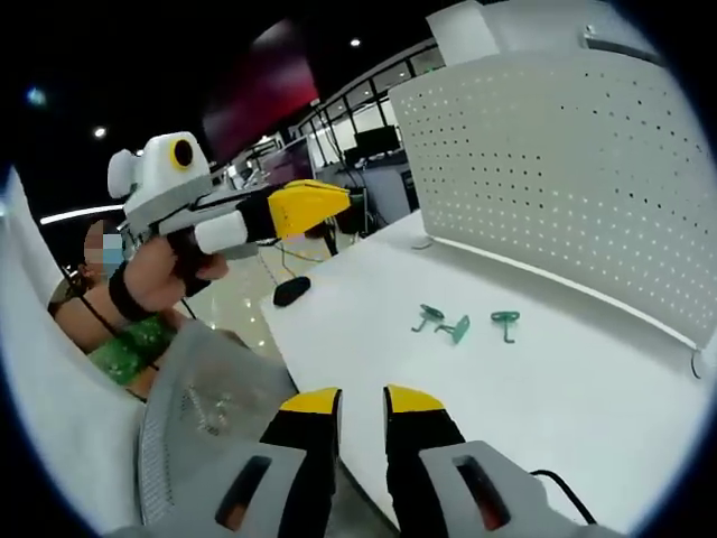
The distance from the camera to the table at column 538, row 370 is 0.7 ft.
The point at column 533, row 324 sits 0.9 ft from the camera.
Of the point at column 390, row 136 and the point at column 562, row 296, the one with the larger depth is the point at column 390, row 136.
